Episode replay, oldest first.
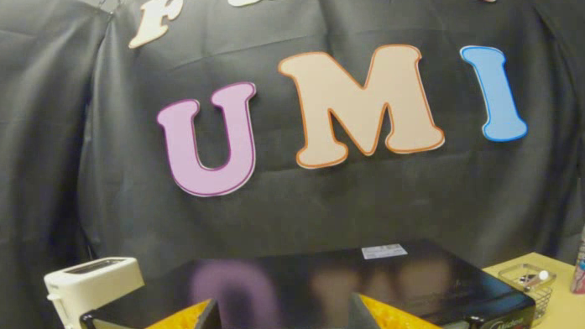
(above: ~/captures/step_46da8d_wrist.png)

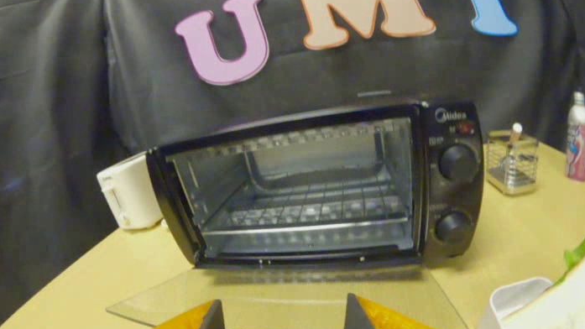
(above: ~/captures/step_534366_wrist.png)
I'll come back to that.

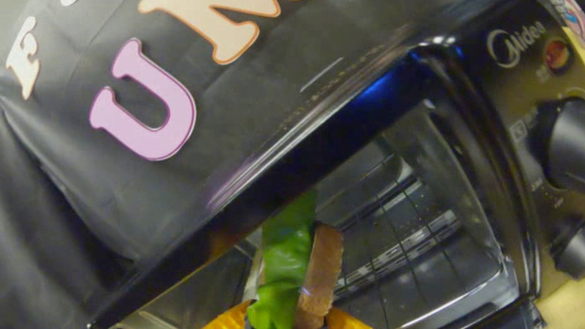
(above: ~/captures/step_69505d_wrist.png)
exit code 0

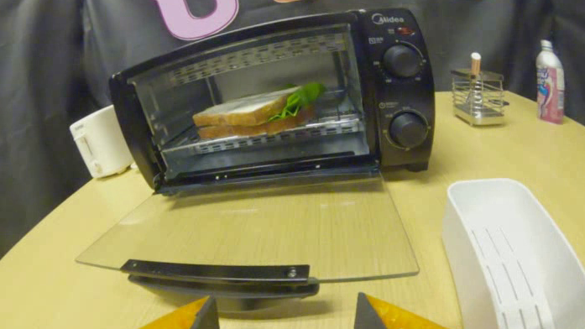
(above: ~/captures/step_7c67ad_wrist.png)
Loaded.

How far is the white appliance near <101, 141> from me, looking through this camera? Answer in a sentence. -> Relative to the camera, the white appliance near <101, 141> sits at a depth of 48.6 cm.
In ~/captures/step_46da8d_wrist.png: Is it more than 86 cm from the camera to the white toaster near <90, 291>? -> No
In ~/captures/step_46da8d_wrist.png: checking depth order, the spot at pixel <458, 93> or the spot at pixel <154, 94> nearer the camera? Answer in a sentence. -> From the camera's viewpoint, the closer of the spot at pixel <458, 93> and the spot at pixel <154, 94> is the spot at pixel <458, 93>.
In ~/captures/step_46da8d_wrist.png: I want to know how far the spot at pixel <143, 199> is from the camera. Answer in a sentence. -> The estimated depth of the spot at pixel <143, 199> from the camera is 70.0 cm.
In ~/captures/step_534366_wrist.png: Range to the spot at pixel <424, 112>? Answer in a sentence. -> The distance from the camera to the spot at pixel <424, 112> is 20.4 cm.
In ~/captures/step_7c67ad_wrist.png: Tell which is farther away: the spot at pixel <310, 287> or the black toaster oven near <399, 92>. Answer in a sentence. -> Between the spot at pixel <310, 287> and the black toaster oven near <399, 92>, the greater distance from the camera belongs to the black toaster oven near <399, 92>.
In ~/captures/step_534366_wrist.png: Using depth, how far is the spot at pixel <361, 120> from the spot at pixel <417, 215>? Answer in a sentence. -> Measured in 3D, the distance from the spot at pixel <361, 120> to the spot at pixel <417, 215> is 11.6 cm.
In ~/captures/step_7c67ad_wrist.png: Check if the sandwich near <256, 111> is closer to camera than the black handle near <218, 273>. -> No
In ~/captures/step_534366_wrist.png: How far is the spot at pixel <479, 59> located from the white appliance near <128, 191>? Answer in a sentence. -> The straight-line distance between the spot at pixel <479, 59> and the white appliance near <128, 191> is 92.0 cm.
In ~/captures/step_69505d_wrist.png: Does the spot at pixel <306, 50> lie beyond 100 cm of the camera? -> No
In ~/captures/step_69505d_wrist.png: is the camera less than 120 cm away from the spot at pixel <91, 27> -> Yes
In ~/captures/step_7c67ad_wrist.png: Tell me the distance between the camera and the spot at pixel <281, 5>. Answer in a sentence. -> Measured from the camera, the spot at pixel <281, 5> is 61.9 cm away.
